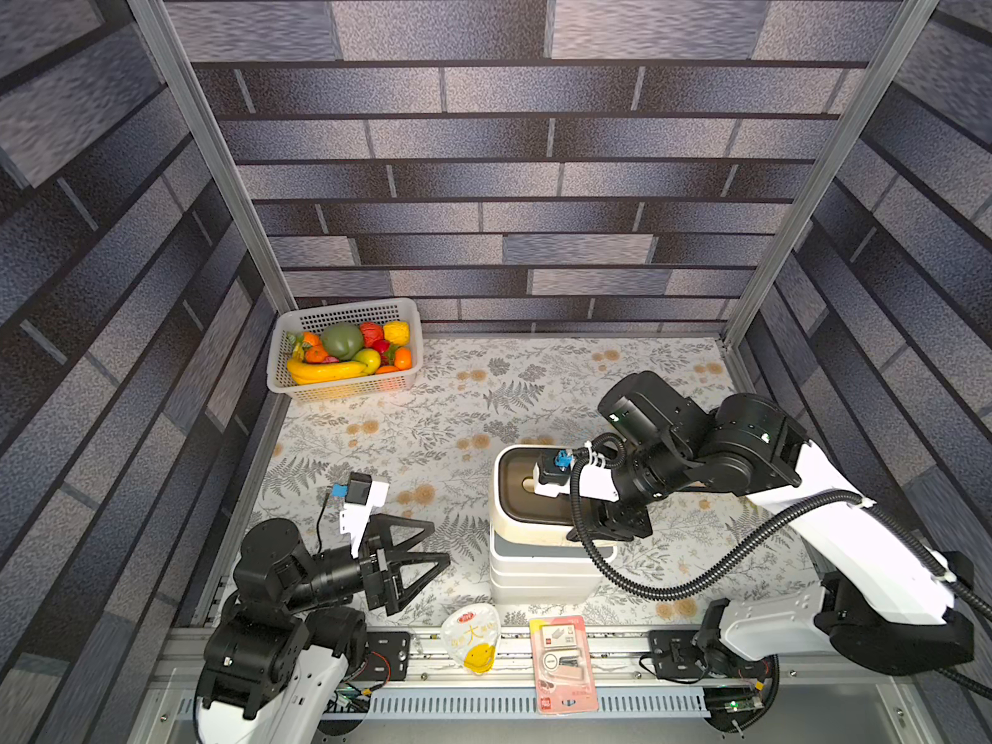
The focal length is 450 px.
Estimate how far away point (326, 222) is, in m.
1.015
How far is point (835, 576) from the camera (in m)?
0.497
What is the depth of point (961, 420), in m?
0.649
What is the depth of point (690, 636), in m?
0.768
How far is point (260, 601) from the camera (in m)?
0.470
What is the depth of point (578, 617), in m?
0.795
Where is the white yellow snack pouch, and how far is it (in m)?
(470, 633), 0.698 m
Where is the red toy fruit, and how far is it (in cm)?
(372, 332), 115.2 cm
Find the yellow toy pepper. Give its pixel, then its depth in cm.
(397, 332), 116.6 cm
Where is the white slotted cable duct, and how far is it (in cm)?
(482, 703), 72.1 cm
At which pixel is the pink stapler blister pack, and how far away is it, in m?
(561, 648), 0.751 m
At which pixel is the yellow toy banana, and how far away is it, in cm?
(299, 372), 106.8 cm
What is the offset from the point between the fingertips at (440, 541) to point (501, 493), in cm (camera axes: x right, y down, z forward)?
8.0, -6.6, -1.4
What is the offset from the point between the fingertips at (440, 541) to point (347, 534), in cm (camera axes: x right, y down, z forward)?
-10.8, -2.3, -4.1
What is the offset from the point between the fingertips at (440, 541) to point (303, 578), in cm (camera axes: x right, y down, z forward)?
-14.2, 0.9, -8.7
